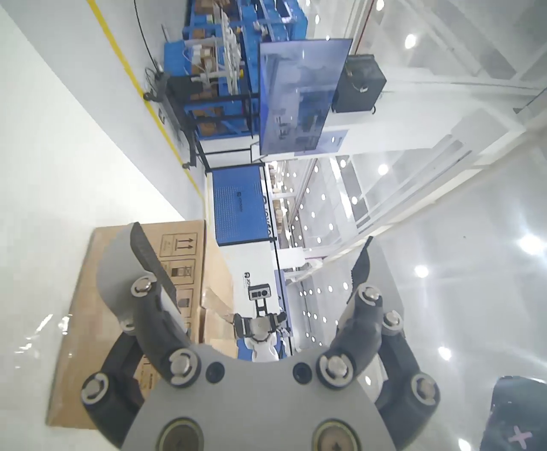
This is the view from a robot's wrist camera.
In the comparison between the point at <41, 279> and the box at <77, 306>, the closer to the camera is the point at <41, 279>.
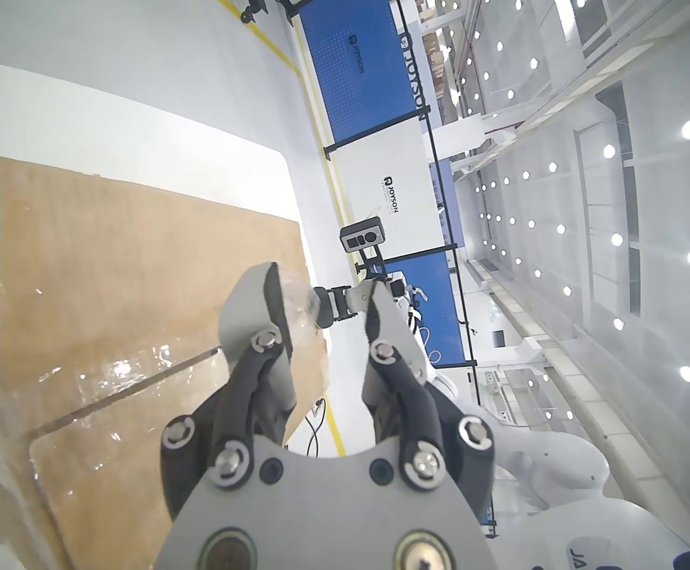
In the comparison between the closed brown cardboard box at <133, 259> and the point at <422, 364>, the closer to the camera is the point at <422, 364>.
